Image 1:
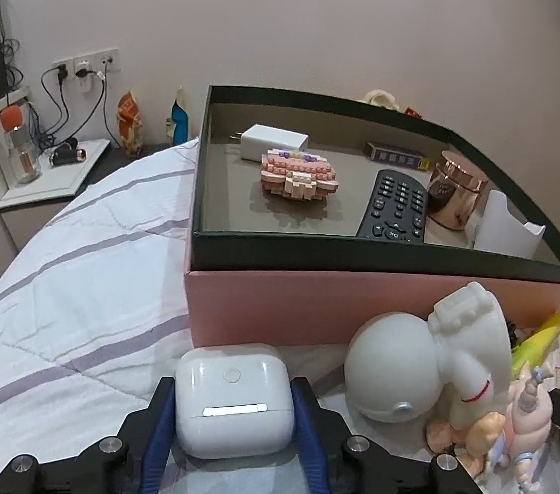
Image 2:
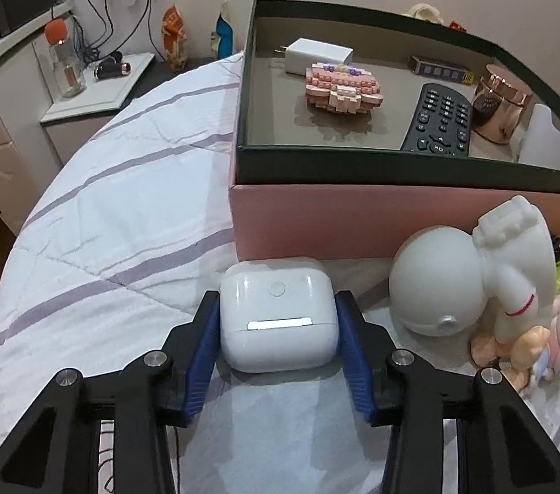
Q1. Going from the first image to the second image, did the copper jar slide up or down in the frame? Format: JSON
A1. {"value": "up"}

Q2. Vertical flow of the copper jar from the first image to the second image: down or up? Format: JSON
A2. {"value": "up"}

